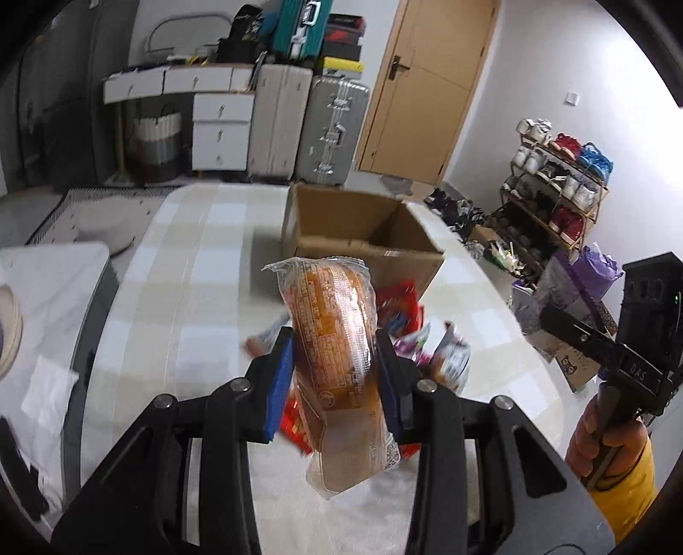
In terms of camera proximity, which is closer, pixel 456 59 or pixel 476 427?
pixel 476 427

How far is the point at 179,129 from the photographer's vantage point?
4.818 feet

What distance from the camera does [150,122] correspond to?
1236 mm

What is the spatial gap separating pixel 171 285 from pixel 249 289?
0.128 meters

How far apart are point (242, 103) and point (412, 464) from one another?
1.878 meters

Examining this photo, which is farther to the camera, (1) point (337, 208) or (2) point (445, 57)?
(2) point (445, 57)

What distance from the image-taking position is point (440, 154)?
2.796 m

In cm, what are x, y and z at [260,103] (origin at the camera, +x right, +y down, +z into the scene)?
(-48.1, -107.9, 142.5)

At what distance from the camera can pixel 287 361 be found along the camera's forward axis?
10.1cm

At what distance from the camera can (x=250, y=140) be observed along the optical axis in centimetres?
159.8

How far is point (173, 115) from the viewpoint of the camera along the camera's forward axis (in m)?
1.339

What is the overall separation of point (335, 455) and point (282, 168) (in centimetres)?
193.3

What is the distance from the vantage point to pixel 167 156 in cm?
150.9

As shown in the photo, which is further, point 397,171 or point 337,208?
point 397,171

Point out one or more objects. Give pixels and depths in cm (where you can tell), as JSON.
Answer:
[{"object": "open cardboard box", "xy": [363, 239]}, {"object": "checked table", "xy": [192, 273], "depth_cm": 38.4}, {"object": "shoe rack", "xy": [555, 188]}]

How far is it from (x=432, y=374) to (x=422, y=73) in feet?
9.318

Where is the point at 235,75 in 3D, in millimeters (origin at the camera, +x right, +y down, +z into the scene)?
(-621, -1217, 1241)

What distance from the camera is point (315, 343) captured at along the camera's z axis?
11.1 cm
